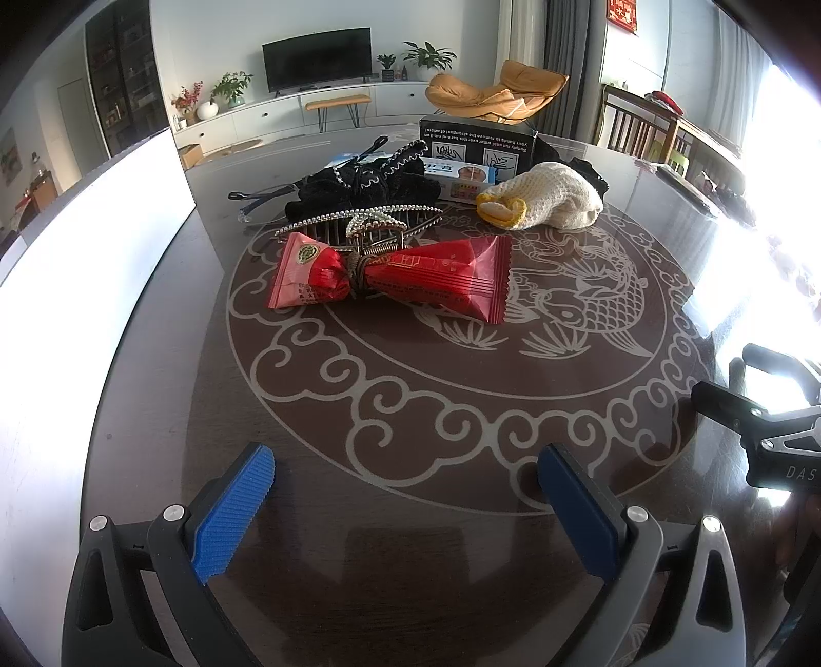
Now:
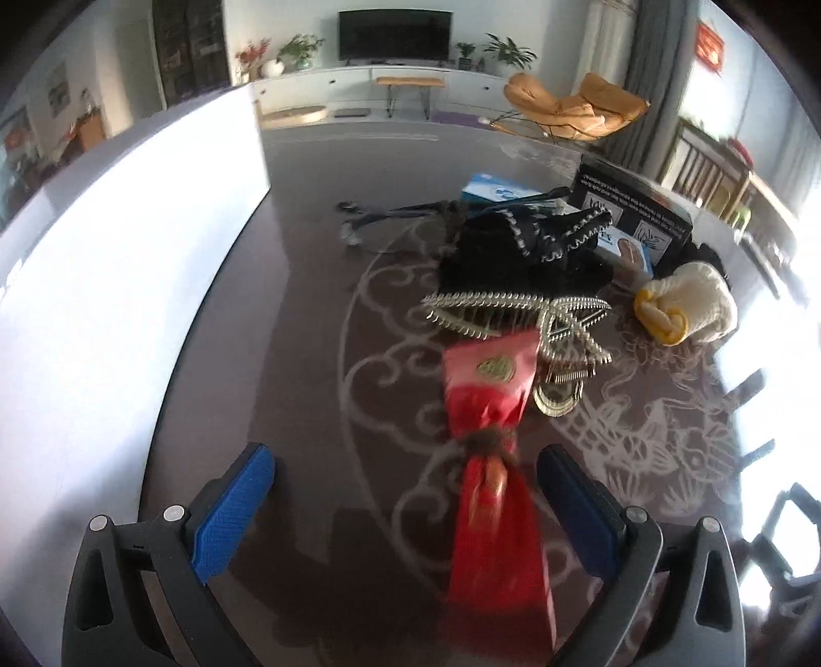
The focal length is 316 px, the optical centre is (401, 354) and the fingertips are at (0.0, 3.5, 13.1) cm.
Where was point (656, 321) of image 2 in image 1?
[494, 212]
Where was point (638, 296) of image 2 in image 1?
[478, 201]
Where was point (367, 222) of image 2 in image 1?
[257, 205]
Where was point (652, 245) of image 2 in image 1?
[502, 166]
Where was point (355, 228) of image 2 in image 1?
[247, 212]
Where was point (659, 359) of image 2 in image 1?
[509, 243]
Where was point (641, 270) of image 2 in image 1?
[481, 183]
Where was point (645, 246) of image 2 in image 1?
[494, 168]
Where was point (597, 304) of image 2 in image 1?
[418, 208]
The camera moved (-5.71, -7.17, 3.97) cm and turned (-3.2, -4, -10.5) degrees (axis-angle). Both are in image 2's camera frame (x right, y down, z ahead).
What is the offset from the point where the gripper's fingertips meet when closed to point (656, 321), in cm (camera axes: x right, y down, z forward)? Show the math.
Same point in image 1: (494, 212)
Lens distortion: too large to triangulate
Estimated depth ~ 14.0 cm
Right of the camera ~ 15.0 cm
Down from the camera ~ -1.9 cm
Offset = (right, down, depth) - fingertips = (15.0, -1.9, 14.0) - (0.0, 3.5, 13.1) = (15.0, -5.4, 0.9) cm
Between the fingers? no
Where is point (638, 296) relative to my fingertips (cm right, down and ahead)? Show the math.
Same point in image 1: (478, 201)
Lens distortion: too large to triangulate
Estimated depth ~ 15.1 cm
Right of the camera ~ 14.5 cm
Down from the camera ~ -3.6 cm
Offset = (right, down, depth) - fingertips = (14.5, -3.6, 15.1) - (0.0, 3.5, 13.1) = (14.5, -7.1, 2.0) cm
Between the fingers? no
